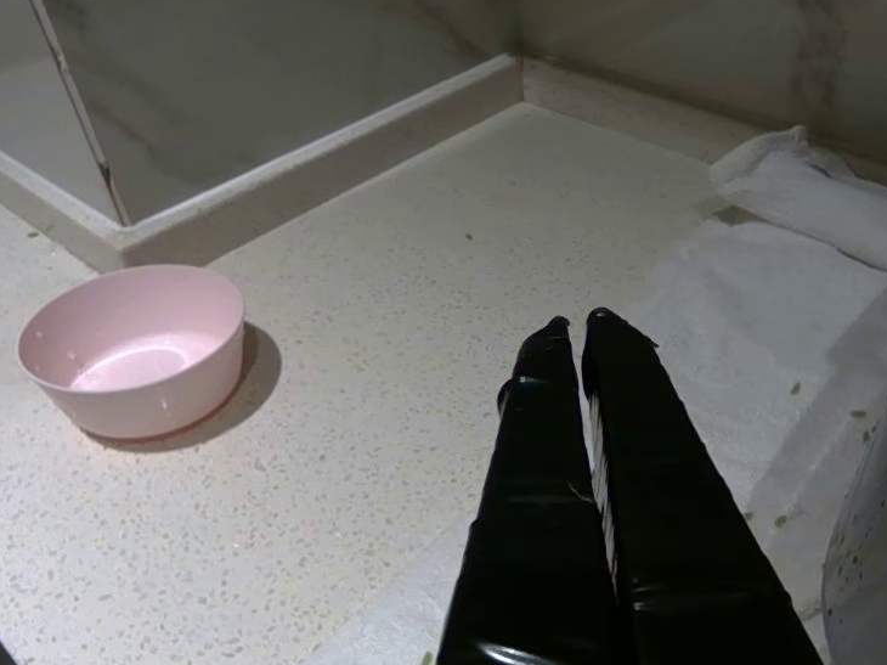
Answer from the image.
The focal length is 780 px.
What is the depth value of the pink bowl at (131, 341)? 48.8 cm
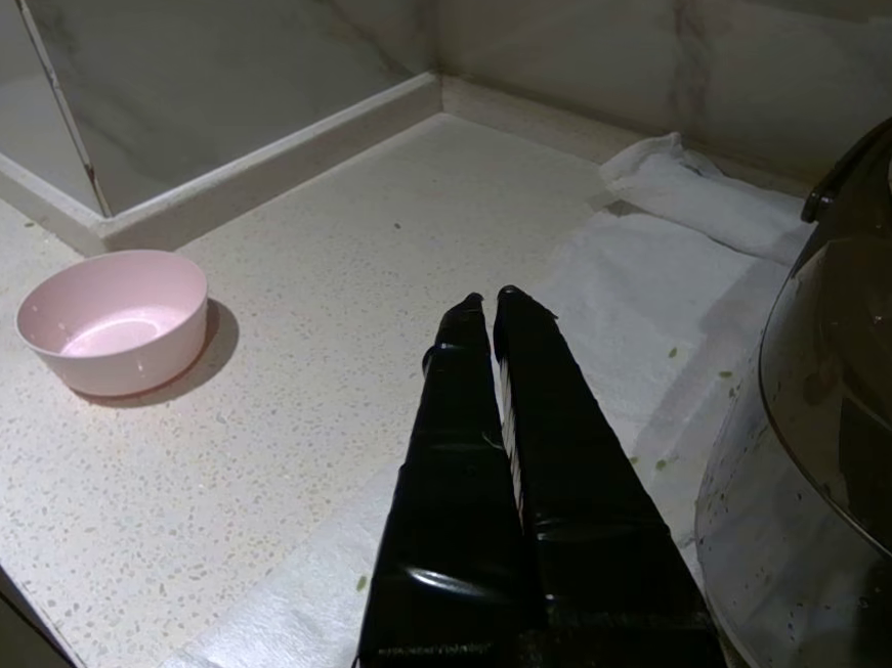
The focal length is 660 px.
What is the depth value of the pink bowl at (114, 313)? 48.8 cm
